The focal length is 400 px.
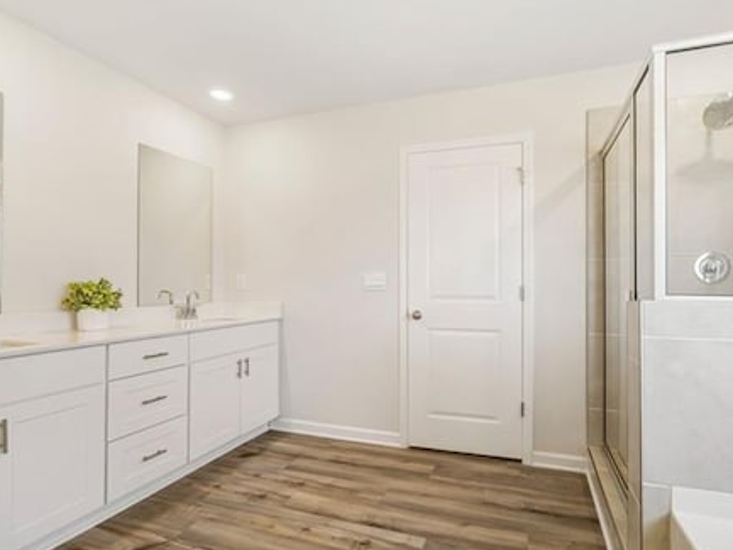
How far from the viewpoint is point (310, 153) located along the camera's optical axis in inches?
124

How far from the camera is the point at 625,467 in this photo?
5.57ft

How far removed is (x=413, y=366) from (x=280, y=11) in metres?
2.18

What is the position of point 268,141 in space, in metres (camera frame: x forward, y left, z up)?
(3.32, 0.76, 1.06)

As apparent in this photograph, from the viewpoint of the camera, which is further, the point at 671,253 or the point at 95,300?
the point at 95,300

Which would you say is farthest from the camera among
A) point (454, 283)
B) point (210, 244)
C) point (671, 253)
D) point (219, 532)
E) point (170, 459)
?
point (210, 244)

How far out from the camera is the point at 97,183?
8.30 feet

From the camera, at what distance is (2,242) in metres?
2.11

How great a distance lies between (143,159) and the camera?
282cm

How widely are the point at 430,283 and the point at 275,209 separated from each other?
1.40 m

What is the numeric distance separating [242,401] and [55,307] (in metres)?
1.18

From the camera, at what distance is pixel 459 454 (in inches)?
103

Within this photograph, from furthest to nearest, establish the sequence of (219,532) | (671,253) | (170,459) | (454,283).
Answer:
(454,283), (170,459), (219,532), (671,253)

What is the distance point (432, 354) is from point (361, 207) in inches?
46.4

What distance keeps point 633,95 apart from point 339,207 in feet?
6.53

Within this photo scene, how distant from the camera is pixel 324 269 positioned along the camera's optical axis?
309 cm

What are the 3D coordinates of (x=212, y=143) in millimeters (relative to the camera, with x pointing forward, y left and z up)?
(3378, 1211, 1055)

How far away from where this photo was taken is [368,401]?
2.91 meters

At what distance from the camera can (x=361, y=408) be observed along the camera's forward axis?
115 inches

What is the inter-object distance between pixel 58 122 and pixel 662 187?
2.89 meters

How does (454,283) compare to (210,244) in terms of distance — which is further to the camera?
(210,244)

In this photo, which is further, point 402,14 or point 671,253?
point 402,14

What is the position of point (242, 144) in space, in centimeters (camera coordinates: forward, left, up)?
(342, 99, 106)
